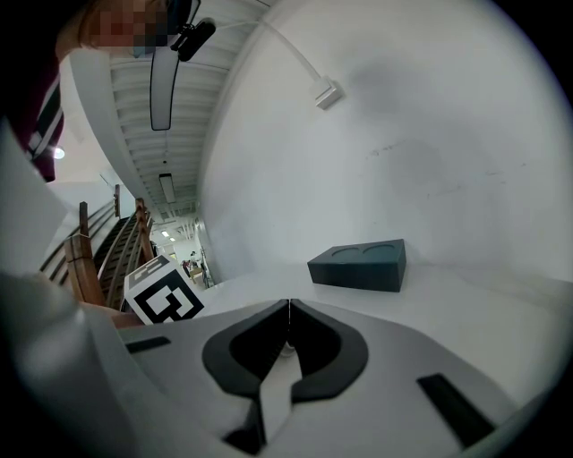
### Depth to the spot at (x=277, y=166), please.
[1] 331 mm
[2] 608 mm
[2]

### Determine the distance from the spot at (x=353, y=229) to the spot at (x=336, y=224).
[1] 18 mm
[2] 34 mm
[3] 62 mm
[3]

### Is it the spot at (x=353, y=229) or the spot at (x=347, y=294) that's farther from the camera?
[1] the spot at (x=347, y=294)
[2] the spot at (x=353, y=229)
[2]

